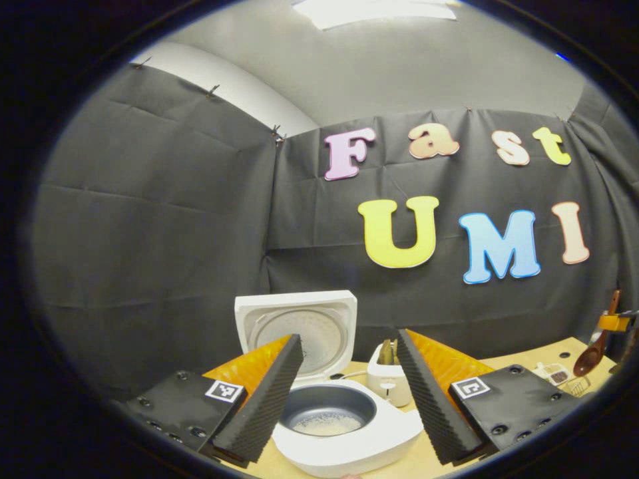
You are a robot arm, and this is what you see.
If I'm looking through this camera, how far away is point (316, 264)? In m, please. Digits only.
0.992
Not the pixel distance, the real one: how far is point (463, 108) from point (416, 376)? In m, please. Digits only.
1.298
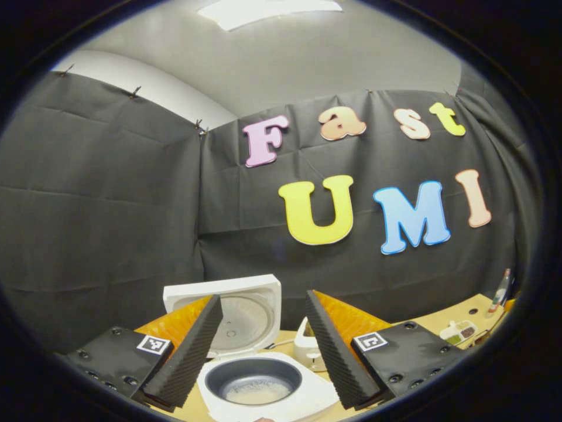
If I'm looking through this camera, how far away is point (243, 152)? In m, please. Digits only.
1.050
Not the pixel distance, the real one: how far is point (243, 152) from point (211, 177)? In m, please. Digits only.
0.275
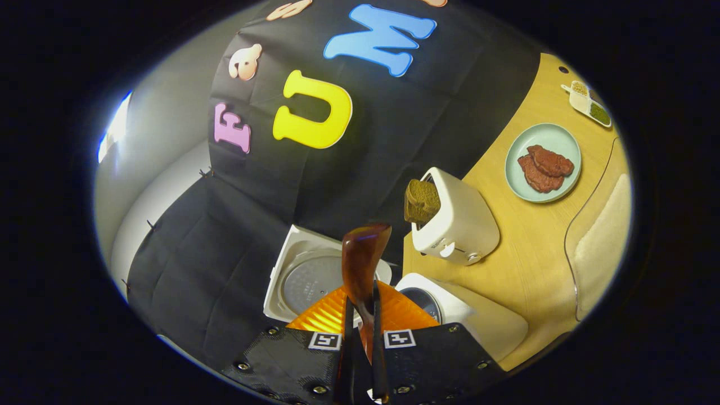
If I'm looking through this camera, how far away is the spoon seen at (362, 262)? In m, please. Digits only.
0.092
Not the pixel distance, the real one: how far is point (467, 131) from the white toaster seen at (459, 225)? In m, please. Digits only.
0.438
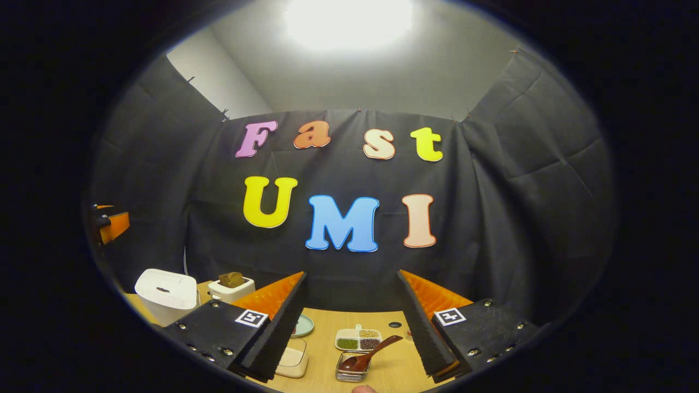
If I'm looking through this camera, how far away is the small plate seen at (303, 326)? In m, please. Digits only.
0.479
Not the pixel distance, the real one: how far is the small plate seen at (303, 326) from point (421, 98)? In m, please. Digits only.
2.827
